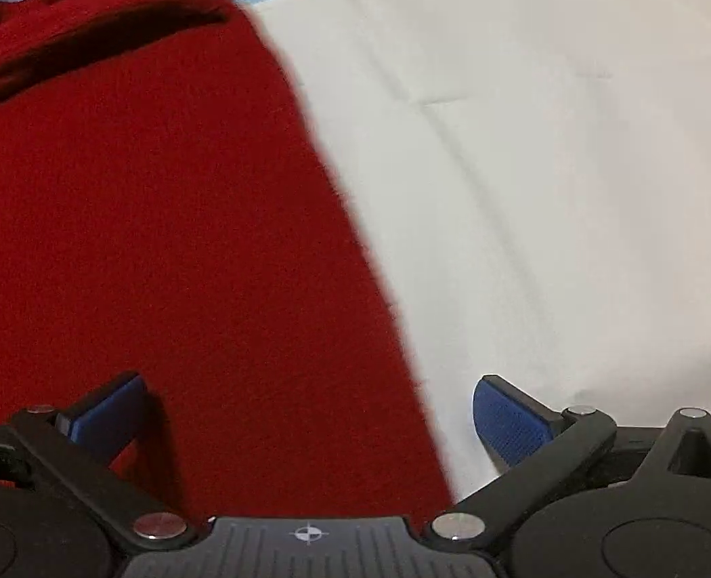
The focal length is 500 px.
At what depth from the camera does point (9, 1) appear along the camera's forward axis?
416 millimetres

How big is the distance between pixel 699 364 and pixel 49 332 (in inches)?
9.92

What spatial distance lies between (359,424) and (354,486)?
0.065ft

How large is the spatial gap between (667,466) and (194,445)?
5.23 inches

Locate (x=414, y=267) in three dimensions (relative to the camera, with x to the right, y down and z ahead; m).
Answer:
(0.022, -0.008, 0.192)

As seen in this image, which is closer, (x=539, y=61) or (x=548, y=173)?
(x=548, y=173)

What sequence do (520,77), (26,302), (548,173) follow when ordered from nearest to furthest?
(26,302), (548,173), (520,77)

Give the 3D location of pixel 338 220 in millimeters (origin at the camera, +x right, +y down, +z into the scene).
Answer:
(-7, -27, 202)

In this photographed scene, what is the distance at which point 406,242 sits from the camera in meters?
0.199

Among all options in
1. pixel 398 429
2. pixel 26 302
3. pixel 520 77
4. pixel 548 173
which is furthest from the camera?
pixel 520 77

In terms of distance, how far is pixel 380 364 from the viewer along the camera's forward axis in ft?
0.542

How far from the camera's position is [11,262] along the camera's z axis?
0.202m

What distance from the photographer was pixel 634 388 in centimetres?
15.5

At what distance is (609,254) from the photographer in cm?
18.7

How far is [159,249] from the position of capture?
0.650 ft

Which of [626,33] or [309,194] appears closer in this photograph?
[309,194]

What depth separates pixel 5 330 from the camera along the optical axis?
0.180 metres

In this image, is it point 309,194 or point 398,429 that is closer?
point 398,429

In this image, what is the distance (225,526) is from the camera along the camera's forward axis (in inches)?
2.31

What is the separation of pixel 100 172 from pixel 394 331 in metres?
0.170

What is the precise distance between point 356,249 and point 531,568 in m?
0.152

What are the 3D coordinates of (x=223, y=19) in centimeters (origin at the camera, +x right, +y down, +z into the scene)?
(-8.9, -18.6, 30.9)

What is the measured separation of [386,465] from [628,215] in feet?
0.485
